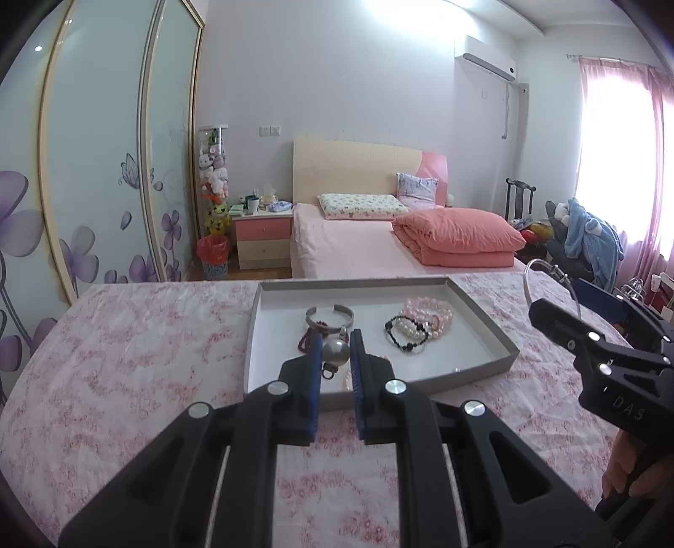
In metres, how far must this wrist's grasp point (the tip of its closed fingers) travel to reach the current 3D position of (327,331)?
0.209

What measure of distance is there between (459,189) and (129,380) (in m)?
2.971

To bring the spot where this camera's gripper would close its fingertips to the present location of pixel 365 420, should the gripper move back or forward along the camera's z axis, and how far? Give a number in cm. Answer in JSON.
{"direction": "back", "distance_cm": 6.2}

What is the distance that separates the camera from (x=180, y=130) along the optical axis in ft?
4.874

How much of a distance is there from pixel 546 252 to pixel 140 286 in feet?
9.384

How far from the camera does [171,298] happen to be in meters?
0.381

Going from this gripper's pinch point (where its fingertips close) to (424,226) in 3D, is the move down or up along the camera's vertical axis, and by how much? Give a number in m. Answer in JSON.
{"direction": "up", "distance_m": 0.287}

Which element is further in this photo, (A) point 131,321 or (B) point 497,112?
(B) point 497,112

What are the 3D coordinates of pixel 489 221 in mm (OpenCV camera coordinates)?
(888, -311, 1293)

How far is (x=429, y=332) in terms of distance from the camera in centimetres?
33.7

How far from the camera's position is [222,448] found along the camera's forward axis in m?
0.061

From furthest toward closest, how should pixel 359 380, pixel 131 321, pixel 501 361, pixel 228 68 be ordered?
pixel 228 68, pixel 131 321, pixel 501 361, pixel 359 380

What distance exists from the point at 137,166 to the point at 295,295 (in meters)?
1.353

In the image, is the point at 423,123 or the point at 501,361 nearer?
the point at 501,361

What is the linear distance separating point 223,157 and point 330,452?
211.6 cm

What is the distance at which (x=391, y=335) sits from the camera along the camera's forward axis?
1.091 ft

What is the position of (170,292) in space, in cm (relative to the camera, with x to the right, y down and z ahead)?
(-29.9, 3.1, 39.8)

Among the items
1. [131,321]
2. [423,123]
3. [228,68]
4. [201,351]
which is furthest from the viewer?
[423,123]

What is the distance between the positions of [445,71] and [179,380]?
9.856 feet

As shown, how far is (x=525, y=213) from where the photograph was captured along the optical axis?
2199 mm

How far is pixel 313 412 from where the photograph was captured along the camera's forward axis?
2.83 inches

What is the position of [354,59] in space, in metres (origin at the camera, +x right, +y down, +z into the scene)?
(0.162, -1.916, 1.702)

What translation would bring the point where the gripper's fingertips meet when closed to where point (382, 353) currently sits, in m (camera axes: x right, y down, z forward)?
(0.058, 0.064, 0.182)

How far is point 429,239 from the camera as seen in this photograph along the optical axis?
1208mm

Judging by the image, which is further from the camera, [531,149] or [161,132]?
[531,149]

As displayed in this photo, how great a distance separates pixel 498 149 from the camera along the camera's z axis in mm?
2339

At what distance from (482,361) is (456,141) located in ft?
8.773
